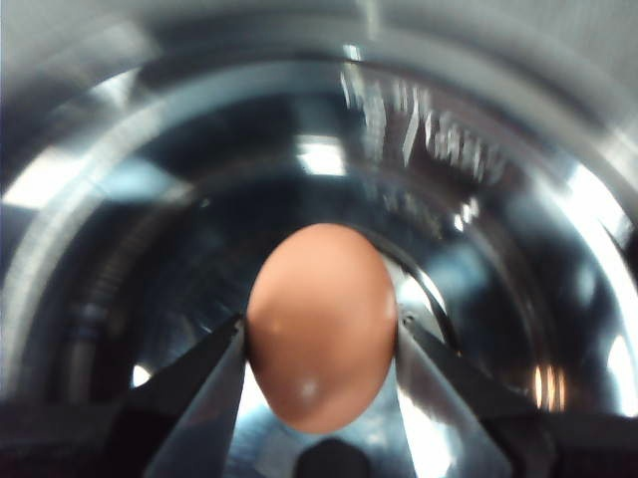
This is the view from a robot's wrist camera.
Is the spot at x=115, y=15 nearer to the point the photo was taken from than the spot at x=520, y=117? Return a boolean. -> False
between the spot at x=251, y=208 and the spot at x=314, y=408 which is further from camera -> The spot at x=251, y=208
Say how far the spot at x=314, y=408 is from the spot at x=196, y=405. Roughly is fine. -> 35 millimetres
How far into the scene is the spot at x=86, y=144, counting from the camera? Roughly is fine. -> 152 millimetres
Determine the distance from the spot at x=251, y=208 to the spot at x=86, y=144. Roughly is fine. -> 63 millimetres
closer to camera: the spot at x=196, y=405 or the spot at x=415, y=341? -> The spot at x=196, y=405
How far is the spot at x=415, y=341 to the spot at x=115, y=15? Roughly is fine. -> 289 millimetres
